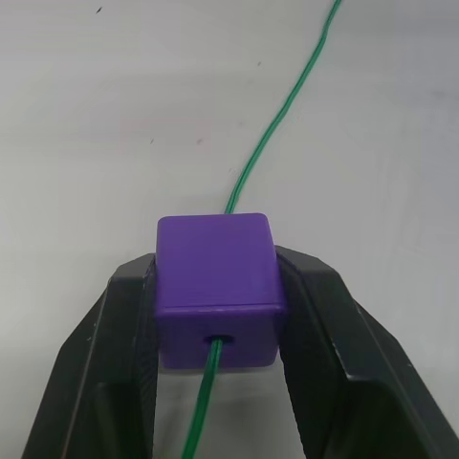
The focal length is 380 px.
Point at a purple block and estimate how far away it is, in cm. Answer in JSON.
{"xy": [218, 287], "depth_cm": 8.2}
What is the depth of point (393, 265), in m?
0.114
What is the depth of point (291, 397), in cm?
8.0
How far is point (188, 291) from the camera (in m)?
0.082
